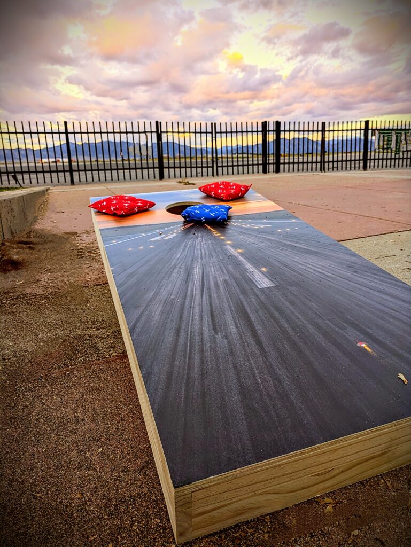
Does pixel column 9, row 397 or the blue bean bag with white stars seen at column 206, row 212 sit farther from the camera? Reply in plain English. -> It's the blue bean bag with white stars seen at column 206, row 212.
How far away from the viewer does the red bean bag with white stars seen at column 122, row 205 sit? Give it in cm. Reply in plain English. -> Looks like 144.0 cm.
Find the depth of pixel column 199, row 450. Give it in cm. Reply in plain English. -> Roughly 64.3 cm.
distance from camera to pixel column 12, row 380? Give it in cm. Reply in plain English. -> Roughly 97.0 cm.
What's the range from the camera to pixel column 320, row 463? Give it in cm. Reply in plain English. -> Looks like 67.0 cm.
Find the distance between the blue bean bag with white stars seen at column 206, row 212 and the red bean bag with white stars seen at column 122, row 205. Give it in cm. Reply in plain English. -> I get 27.3 cm.
